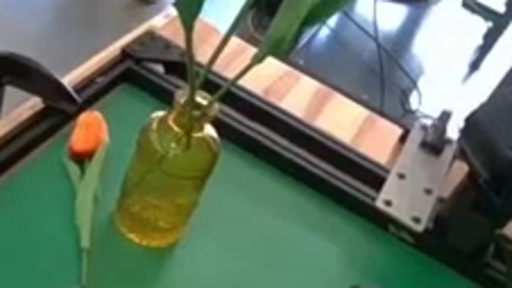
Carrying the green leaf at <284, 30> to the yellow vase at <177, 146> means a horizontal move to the left in the frame.
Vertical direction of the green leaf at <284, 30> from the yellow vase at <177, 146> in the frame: up
